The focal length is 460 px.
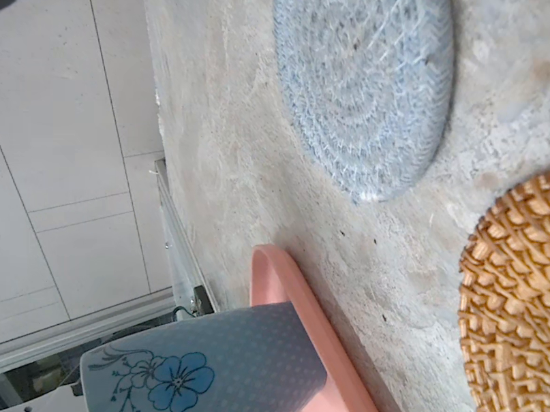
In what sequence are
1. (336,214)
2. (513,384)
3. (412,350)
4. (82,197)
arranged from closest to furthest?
(513,384)
(412,350)
(336,214)
(82,197)

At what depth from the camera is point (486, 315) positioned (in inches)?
4.54

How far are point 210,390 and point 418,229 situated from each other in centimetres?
13.5

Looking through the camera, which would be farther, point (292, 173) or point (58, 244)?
point (58, 244)

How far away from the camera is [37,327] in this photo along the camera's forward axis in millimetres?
878

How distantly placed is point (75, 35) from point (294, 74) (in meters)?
0.48

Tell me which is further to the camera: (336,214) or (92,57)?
(92,57)

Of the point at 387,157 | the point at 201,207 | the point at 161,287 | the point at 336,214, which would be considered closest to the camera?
the point at 387,157

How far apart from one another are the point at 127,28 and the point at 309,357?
19.05 inches

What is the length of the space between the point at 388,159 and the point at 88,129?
0.60 metres

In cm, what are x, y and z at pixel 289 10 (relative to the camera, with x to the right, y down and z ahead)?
(0.7, -7.3, 18.7)

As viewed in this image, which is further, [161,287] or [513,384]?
[161,287]

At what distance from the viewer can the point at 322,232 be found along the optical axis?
227 millimetres

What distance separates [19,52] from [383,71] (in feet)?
1.84

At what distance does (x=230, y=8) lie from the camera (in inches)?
10.81

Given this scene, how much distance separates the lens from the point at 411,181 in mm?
139

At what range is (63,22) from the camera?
0.59 metres

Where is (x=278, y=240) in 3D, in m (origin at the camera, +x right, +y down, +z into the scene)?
(0.005, 0.020, 0.297)

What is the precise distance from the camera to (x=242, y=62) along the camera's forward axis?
0.912 ft

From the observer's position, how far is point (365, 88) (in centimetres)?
14.7

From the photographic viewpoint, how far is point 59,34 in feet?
1.95

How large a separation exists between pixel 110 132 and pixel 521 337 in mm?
658

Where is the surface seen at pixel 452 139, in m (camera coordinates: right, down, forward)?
(0.050, -0.017, 0.122)
